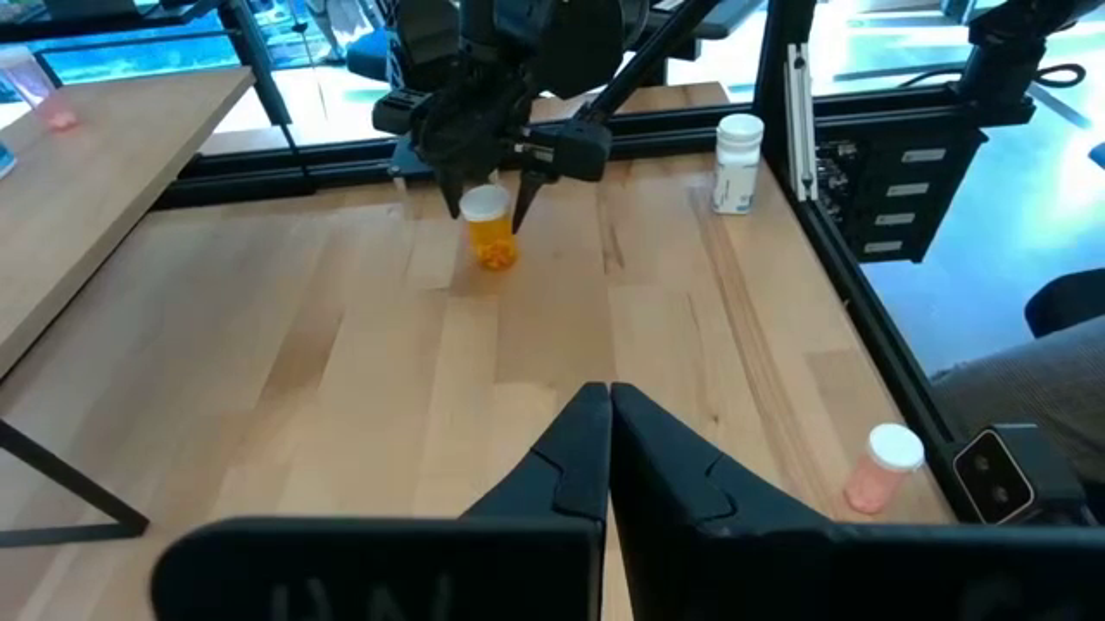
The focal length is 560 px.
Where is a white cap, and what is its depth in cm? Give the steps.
Pixel: (895, 447)
Endpoints: (869, 447), (922, 447)
Size in the image = 922 - 869 = 53 px
Physical size ≈ 2.7 cm
Depth = focal length × physical size / size in the image = 560 × 2.7 / 53 = 28.5 cm
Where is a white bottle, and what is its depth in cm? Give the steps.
Pixel: (738, 128)
Endpoints: (736, 212), (741, 114)
Size in the image = √((741 - 736)² + (212 - 114)²) = 98 px
Physical size ≈ 9.0 cm
Depth = focal length × physical size / size in the image = 560 × 9.0 / 98 = 51.4 cm
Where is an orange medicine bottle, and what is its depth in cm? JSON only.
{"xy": [486, 200], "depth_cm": 48.3}
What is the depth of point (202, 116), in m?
0.471
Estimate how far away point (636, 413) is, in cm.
8.8
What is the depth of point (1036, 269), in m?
1.553
